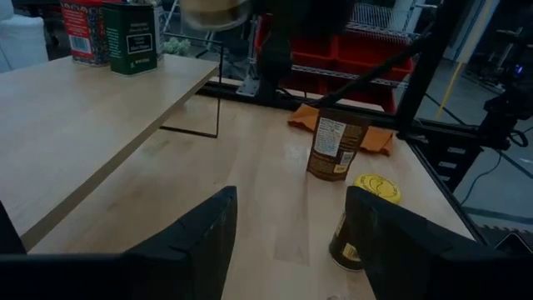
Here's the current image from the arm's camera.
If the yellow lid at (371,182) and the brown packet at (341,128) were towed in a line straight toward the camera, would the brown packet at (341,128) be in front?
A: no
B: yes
A
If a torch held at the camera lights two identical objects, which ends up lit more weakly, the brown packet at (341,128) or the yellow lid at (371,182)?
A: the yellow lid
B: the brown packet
B
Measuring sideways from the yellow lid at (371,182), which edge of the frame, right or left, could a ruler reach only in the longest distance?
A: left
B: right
A
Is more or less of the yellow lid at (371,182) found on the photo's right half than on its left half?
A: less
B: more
B
